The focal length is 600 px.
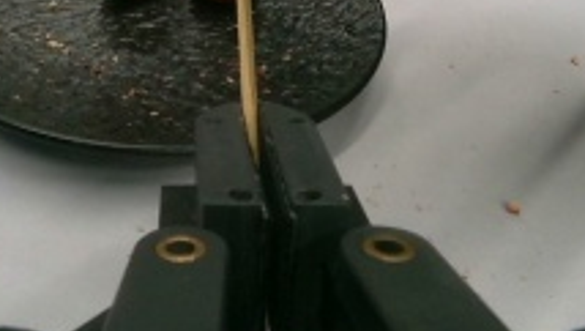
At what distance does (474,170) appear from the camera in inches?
9.43

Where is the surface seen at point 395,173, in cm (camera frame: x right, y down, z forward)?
(3.6, 0.3, 22.9)

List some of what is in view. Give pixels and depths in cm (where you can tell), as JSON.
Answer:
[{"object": "thin wooden skewer", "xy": [244, 17]}, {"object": "round black speckled plate", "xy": [23, 23], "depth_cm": 22.2}]

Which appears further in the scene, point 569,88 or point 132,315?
point 569,88

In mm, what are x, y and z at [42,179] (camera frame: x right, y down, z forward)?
(-83, 5, 188)

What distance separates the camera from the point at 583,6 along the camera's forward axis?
1.161 ft

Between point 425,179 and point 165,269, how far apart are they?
6.87 inches

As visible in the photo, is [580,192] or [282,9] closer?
[580,192]

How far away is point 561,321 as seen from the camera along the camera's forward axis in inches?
7.89

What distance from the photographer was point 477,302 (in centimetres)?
6.7

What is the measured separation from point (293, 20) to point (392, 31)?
0.06m

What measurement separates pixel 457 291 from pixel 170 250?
32mm

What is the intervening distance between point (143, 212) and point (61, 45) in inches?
3.22

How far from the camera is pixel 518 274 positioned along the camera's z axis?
20.9cm

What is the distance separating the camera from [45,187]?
186mm

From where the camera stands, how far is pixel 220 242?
0.240 feet

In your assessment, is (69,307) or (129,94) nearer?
(69,307)

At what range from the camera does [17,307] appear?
0.16 m
